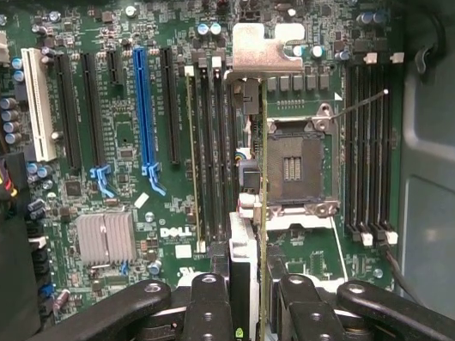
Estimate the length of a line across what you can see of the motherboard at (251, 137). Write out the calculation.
Physical span ~ 30.8 cm
Edges: (27, 163), (400, 121)
Apparent span = sqrt((400 - 27)**2 + (163 - 121)**2) = 375 px
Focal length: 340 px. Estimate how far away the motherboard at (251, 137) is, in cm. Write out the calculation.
Distance from the camera = focal length * physical span / apparent span = 340 * 30.8 / 375 = 27.9 cm
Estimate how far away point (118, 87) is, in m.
0.27
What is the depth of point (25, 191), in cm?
27.3
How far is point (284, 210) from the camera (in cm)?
28.0
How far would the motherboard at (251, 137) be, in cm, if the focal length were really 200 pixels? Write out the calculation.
Distance from the camera = focal length * physical span / apparent span = 200 * 30.8 / 375 = 16.4 cm
